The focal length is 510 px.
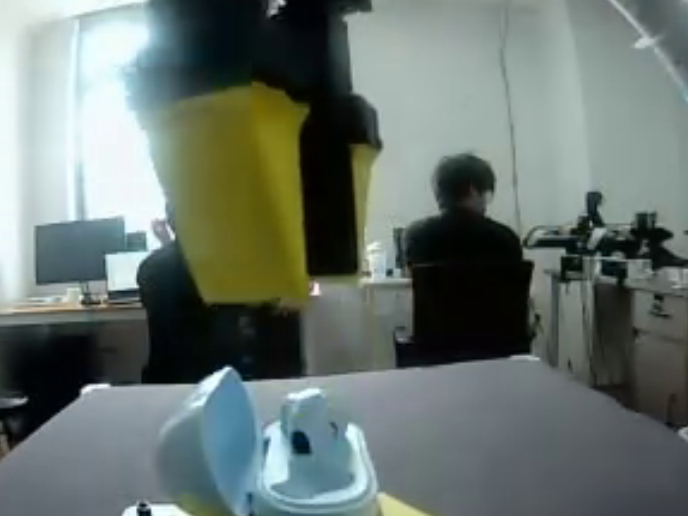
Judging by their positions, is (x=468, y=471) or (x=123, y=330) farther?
(x=123, y=330)

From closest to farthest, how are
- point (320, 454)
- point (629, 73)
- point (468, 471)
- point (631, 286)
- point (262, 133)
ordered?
point (262, 133) → point (320, 454) → point (468, 471) → point (631, 286) → point (629, 73)

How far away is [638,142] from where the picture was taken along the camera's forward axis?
2.65m

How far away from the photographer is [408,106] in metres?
2.89

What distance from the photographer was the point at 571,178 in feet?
9.18

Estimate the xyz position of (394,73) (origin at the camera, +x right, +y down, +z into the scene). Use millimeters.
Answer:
(307, -1102, 2862)

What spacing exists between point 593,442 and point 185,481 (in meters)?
0.43

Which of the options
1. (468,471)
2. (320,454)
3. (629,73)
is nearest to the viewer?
(320,454)

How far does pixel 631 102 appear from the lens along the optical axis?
2632mm

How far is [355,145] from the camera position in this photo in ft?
0.41

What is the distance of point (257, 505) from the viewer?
92 millimetres

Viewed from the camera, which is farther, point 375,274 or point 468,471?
point 375,274

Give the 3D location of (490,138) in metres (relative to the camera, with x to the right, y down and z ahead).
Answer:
(0.902, -0.749, 2.974)

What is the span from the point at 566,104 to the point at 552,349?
145.3cm

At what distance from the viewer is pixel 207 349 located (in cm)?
148.3

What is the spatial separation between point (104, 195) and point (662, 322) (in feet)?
9.54

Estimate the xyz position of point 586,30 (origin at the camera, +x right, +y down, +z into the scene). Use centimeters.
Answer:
(147.7, -141.3, 260.3)

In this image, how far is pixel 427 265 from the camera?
4.966 feet

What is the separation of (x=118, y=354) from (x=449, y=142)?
2.22 meters

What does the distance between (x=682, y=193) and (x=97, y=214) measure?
11.835 feet

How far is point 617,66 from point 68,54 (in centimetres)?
333.8

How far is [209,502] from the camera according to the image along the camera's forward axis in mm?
89

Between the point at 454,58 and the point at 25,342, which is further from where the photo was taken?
the point at 454,58
